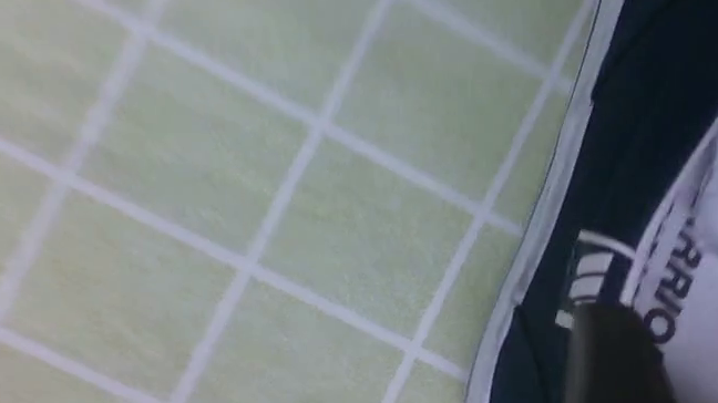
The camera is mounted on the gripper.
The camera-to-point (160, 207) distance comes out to 25.7 centimetres.
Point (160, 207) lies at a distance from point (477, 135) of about 8.4 centimetres.
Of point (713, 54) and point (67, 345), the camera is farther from point (67, 345).
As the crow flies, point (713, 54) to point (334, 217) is 10.4 centimetres.
